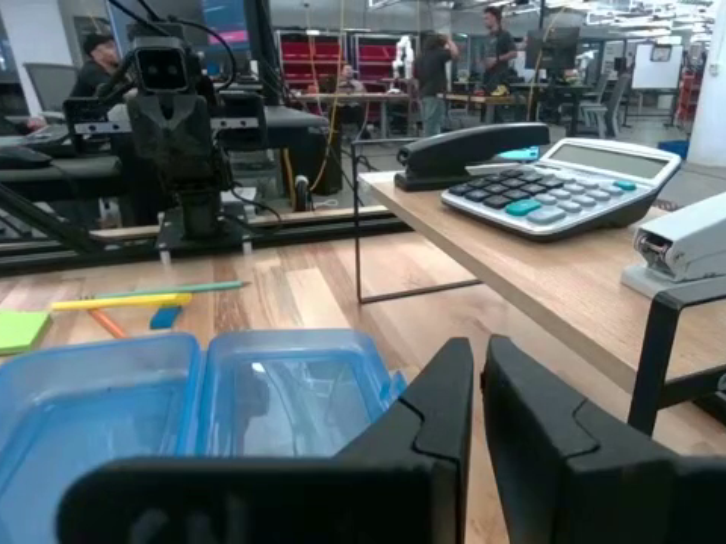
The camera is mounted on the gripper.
Q: Is the stapler located at (699,242) still farther away than 20 cm along the line the tool tip is pointing?
A: no
Q: How much lateral travel brings the tool tip in line with the stapler located at (699,242)? Tell me briefly.
A: Laterally, the stapler located at (699,242) lies away from the gripper tips by 11.7 cm right.
